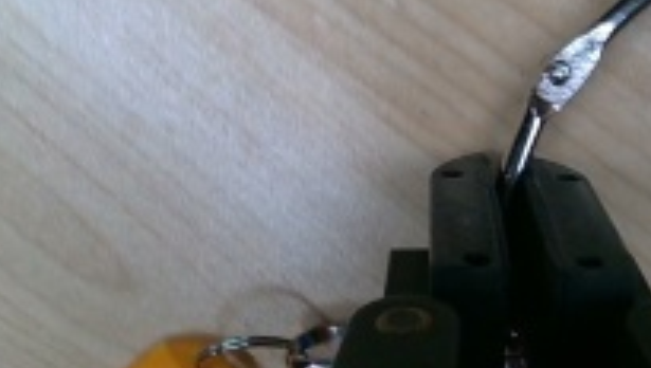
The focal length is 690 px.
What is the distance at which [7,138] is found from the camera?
115 mm

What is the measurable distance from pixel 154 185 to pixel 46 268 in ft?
0.077

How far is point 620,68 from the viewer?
0.317 ft

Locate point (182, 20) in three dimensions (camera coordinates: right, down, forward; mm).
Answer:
(-20, -24, 106)

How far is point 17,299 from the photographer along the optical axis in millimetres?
122

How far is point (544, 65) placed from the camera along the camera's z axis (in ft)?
0.323

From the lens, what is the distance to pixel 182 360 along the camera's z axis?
0.384ft

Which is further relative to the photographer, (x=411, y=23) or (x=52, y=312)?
(x=52, y=312)

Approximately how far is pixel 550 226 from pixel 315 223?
44 mm

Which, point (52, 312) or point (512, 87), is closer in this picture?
point (512, 87)

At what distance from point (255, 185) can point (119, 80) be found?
2.5cm

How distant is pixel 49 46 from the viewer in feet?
0.361

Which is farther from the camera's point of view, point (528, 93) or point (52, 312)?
point (52, 312)

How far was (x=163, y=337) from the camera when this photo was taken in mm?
120

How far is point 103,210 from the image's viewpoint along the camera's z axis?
11.6cm

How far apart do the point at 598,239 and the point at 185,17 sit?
0.067 metres

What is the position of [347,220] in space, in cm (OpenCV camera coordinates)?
(0.4, 0.6, 11.0)

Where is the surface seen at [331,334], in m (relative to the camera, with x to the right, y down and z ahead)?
(0.002, 0.025, 0.114)

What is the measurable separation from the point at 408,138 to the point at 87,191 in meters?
0.051

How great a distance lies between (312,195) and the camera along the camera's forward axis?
4.31 inches
